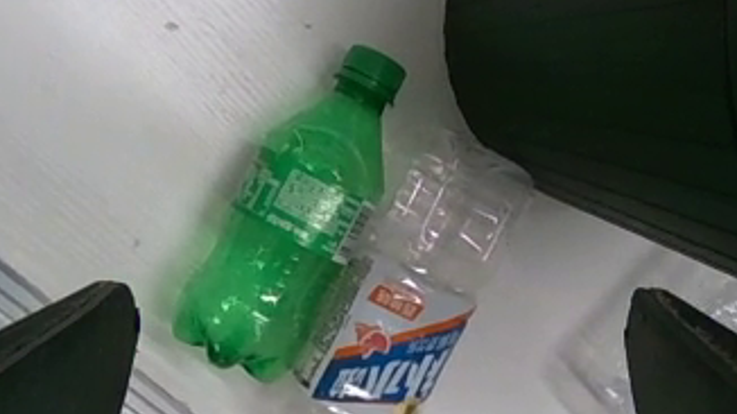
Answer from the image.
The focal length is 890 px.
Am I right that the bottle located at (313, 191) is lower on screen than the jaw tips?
No.
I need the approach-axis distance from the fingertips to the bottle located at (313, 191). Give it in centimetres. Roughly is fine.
17cm forward.
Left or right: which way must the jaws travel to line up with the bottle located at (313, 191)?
Hmm, left.
